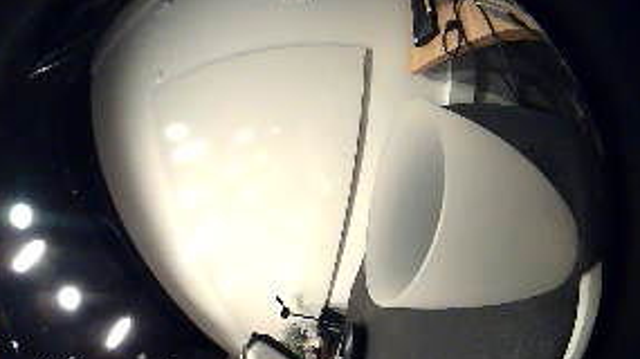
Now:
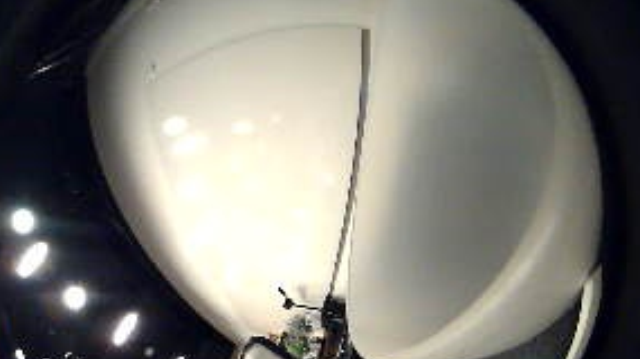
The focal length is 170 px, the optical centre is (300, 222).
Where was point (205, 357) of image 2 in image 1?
out of view
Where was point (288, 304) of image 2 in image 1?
[285, 312]
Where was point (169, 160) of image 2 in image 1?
[171, 165]
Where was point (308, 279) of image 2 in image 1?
[305, 287]
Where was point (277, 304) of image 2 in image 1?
[273, 313]
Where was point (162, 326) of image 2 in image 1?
[156, 332]
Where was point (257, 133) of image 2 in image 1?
[259, 143]
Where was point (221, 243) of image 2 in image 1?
[219, 249]
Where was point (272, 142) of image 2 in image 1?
[274, 152]
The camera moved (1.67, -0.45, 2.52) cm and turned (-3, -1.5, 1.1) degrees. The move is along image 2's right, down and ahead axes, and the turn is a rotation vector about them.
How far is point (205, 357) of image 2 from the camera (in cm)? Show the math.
Same point in image 1: out of view, so can't triangulate
Depth by eye ~ 344.2 cm
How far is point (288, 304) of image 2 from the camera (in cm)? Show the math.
Same point in image 1: (285, 312)
Lens distortion: too large to triangulate
Depth by eye ~ 140.1 cm
